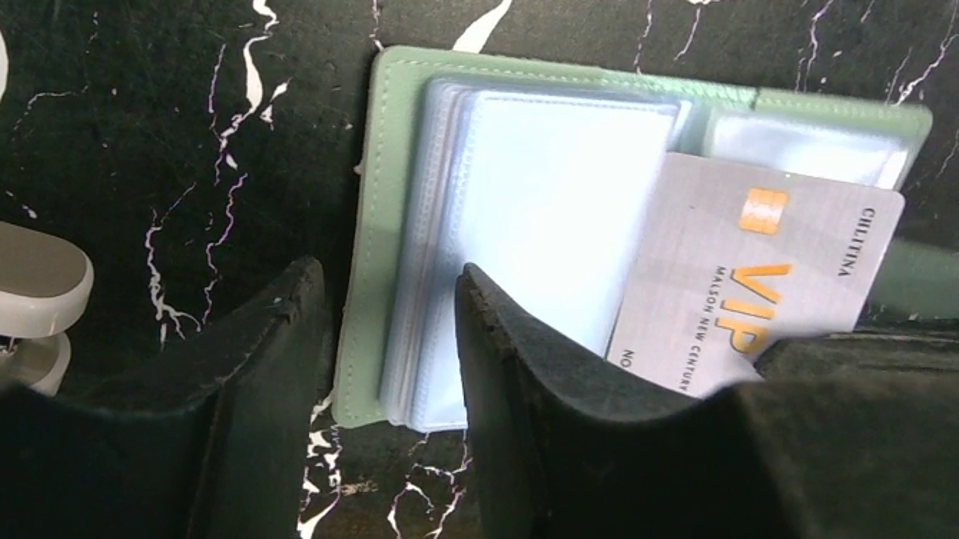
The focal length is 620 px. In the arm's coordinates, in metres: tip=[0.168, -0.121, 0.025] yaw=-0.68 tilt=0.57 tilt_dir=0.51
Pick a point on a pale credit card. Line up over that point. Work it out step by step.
Pale credit card: pixel (766, 239)
Spot straight below the gripper: (378, 261)
Gap right in the image ≈ 0.092 m
Gap up in the image ≈ 0.007 m
Image right, in the arm's axes = (cos(yaw), sin(yaw)) = (cos(-0.68), sin(-0.68)) = (0.778, -0.629)
Image up, in the arm's axes = (-sin(yaw), cos(yaw)) = (0.629, 0.778)
Move = gap right * image right + gap up * image up = 0.092 * (0.778, -0.629) + 0.007 * (0.629, 0.778) = (0.076, -0.052) m
New position = tip + move = (0.168, -0.121) + (0.076, -0.052) = (0.244, -0.173) m
Length of the move = sqrt(0.076^2 + (-0.052)^2) = 0.092 m
Lined up already (within 0.02 m)? 0.092 >= 0.02, so no
